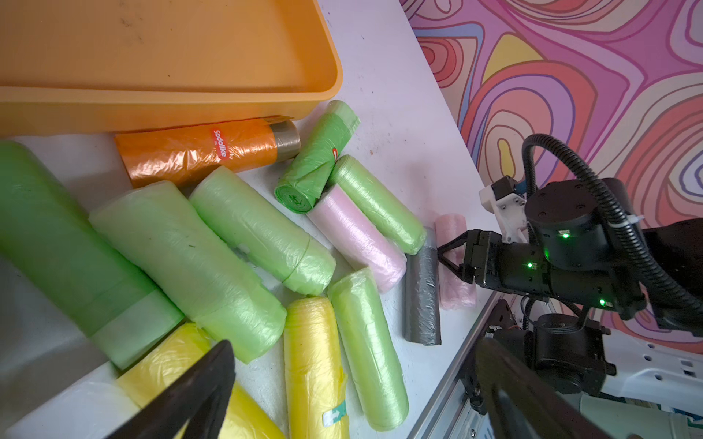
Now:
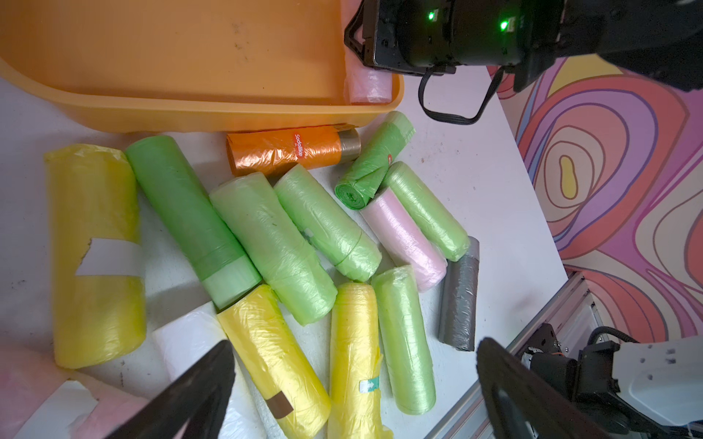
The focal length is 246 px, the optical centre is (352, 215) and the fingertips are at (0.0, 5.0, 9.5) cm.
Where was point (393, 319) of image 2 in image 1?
[355, 331]
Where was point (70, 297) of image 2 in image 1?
out of view
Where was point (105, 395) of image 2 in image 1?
out of view
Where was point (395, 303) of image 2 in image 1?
[356, 312]
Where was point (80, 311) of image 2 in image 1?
out of view
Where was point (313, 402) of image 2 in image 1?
out of view
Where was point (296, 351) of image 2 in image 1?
[239, 398]
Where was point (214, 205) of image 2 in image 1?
[98, 230]
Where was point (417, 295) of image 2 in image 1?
[378, 298]
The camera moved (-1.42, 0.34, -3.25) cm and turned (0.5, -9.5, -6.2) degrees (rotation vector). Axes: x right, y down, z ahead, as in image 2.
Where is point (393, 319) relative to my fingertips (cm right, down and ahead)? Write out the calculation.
Same point in image 1: (355, 331)
Lens distortion: small
Without the rotation = (355, 331) rotated by (-0.5, 9.5, 6.2) degrees = (383, 337)
Shift in y = 337 - 319 = 18 px
Pixels from centre = 337 - 215 = 122 px
Depth = (focal length * move down - pixels from centre * move ahead) / shift = (246 * 0.34 - 122 * (-3.25)) / 18 = (83.64 - (-396.5)) / 18 = 480.14 / 18 = 26.7 cm
Right of the camera: about 4.4 cm
Down from the camera: about 10.6 cm
From the fingertips = (right, down, depth) - fingertips = (4.4, 10.6, 26.7) - (0.0, 5.0, 9.5) = (4.4, 5.6, 17.2) cm
Between the fingers? no
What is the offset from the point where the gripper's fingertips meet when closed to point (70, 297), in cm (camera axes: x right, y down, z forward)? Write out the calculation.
Same point in image 1: out of view, so can't triangulate
Estimated depth: about 16.1 cm
Right of the camera: about -18.5 cm
Down from the camera: about 5.0 cm
From the fingertips = (right, down, depth) - fingertips = (-18.5, 5.0, 16.1) - (0.0, 5.0, 9.5) = (-18.5, 0.0, 6.6) cm
Between the fingers? no
